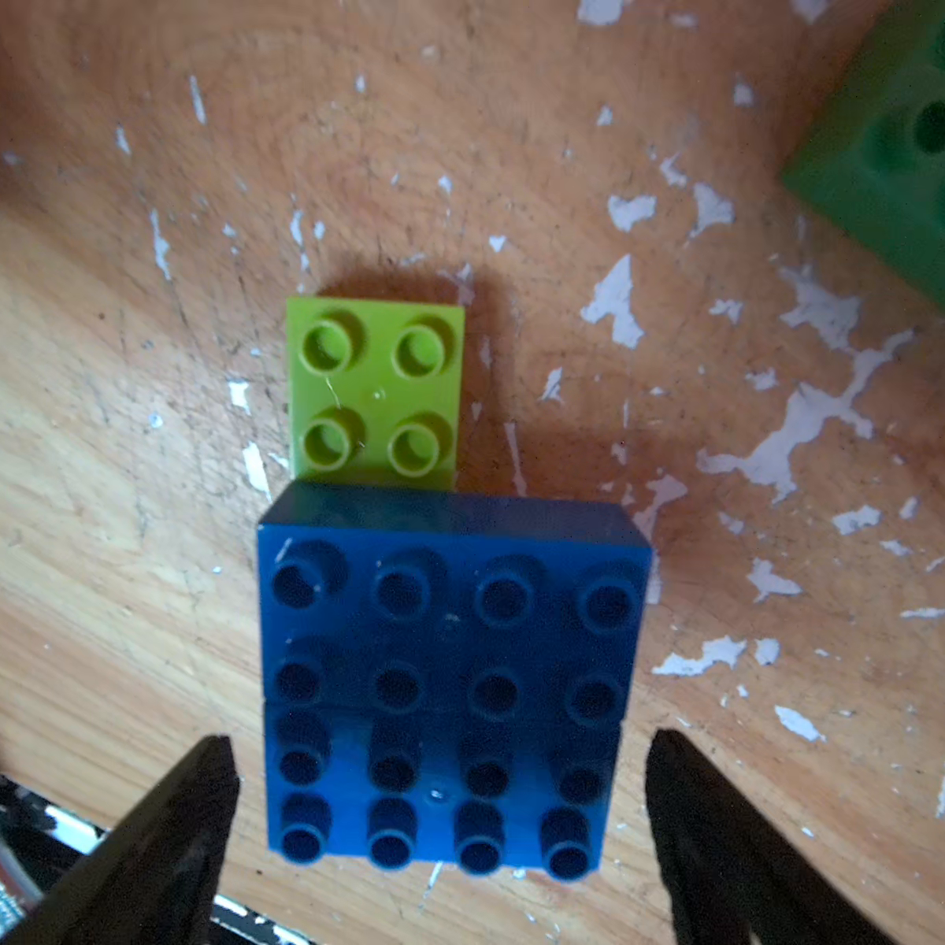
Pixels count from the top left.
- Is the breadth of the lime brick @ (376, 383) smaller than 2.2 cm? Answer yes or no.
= No
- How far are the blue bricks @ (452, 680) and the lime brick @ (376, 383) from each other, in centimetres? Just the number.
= 5.3
